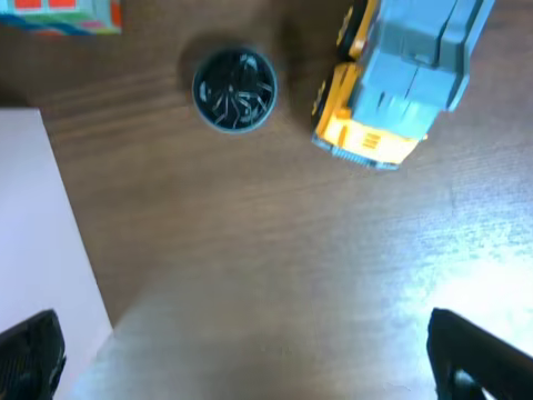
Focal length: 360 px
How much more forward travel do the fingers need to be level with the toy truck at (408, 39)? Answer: about 10.8 centimeters
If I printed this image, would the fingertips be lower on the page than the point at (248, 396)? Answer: no
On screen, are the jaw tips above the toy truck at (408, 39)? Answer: no
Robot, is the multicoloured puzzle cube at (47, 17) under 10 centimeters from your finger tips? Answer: no
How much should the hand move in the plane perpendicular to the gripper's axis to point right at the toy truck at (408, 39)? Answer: right 7.8 centimeters / up 6.9 centimeters
